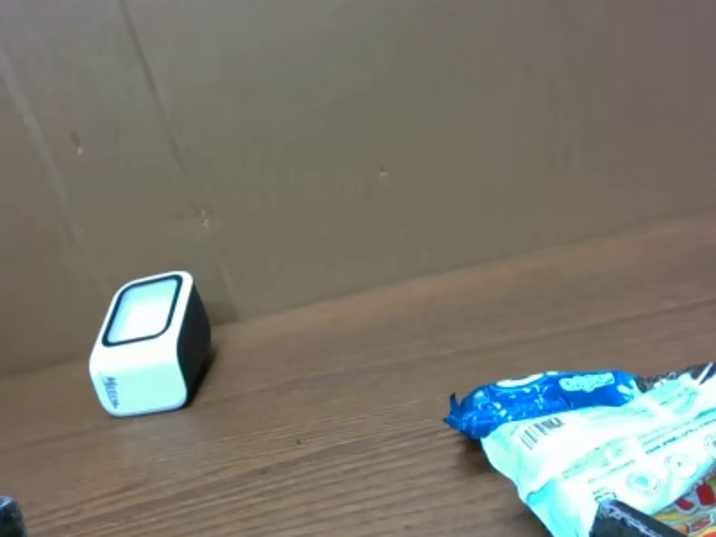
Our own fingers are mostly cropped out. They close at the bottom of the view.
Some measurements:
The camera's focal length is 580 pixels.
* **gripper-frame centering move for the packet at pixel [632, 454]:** 143 millimeters right; 87 millimeters down
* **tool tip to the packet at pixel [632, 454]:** 214 millimeters
